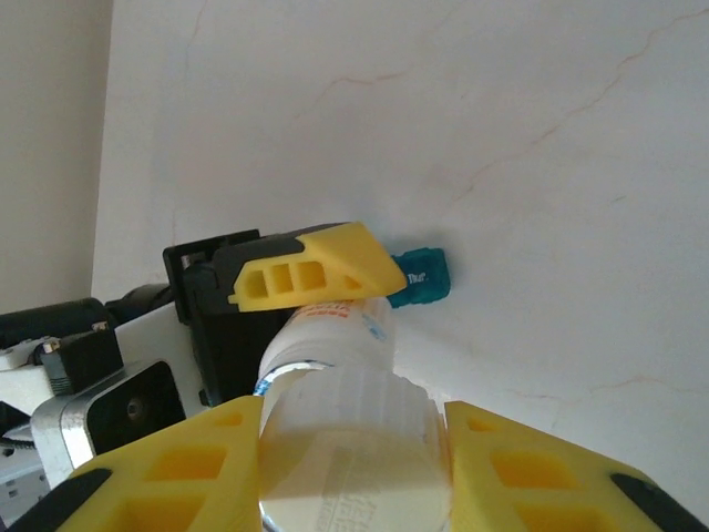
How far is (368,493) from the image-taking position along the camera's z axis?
77 millimetres

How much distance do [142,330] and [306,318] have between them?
80 millimetres

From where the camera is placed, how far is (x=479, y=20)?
305 millimetres

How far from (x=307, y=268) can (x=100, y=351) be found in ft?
0.254

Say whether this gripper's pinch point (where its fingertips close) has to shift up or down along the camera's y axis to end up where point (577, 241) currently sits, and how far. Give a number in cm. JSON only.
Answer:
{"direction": "up", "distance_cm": 5.0}

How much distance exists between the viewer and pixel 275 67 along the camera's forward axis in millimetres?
420

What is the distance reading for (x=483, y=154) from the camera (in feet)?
1.022

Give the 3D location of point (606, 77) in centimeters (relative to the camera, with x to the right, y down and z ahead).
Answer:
(15.6, -11.6, 26.4)

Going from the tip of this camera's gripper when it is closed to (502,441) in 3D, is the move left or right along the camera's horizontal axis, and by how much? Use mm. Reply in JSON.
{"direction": "right", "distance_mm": 24}

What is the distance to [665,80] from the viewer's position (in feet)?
0.812

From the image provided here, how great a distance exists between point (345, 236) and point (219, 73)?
38.5 centimetres

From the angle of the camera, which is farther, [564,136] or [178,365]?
[564,136]

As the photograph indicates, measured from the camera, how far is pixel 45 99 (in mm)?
614

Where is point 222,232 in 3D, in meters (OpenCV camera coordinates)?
(-0.145, -0.038, 0.485)

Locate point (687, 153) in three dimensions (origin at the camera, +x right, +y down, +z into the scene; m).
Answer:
(0.190, -0.064, 0.244)

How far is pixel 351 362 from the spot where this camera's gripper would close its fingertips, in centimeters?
3.1

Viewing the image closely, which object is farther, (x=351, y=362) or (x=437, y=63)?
(x=437, y=63)

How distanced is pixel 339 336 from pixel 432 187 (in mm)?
227

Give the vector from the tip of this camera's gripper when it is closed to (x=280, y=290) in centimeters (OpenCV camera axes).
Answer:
(-2.8, -2.4, 7.0)

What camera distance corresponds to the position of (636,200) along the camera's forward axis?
26.0 cm

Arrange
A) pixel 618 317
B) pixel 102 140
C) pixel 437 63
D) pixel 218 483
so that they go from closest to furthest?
pixel 218 483, pixel 618 317, pixel 437 63, pixel 102 140

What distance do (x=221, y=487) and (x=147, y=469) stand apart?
0.55 inches

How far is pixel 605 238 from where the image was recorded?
271 mm

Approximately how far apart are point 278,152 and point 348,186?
3.62 inches

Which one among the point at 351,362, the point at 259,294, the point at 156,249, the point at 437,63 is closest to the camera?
the point at 351,362

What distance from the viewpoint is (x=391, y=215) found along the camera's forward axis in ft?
1.178

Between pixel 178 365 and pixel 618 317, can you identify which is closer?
pixel 178 365
